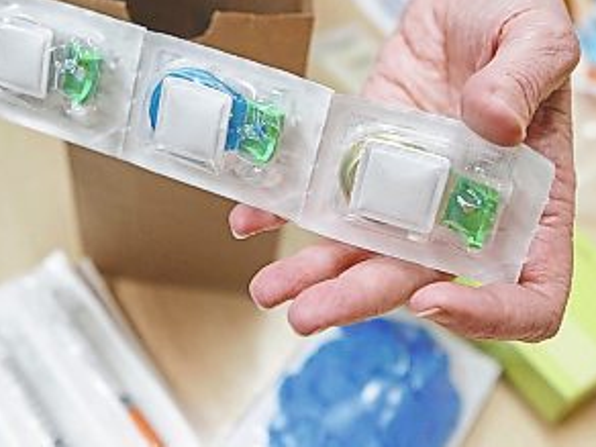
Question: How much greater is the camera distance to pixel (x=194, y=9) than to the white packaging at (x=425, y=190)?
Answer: 13.3 cm.

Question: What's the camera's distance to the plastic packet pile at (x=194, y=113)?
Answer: 54.2 cm.

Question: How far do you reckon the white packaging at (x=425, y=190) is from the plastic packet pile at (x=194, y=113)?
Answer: 8.5 cm.

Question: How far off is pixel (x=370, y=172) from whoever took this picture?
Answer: 53.2 cm.

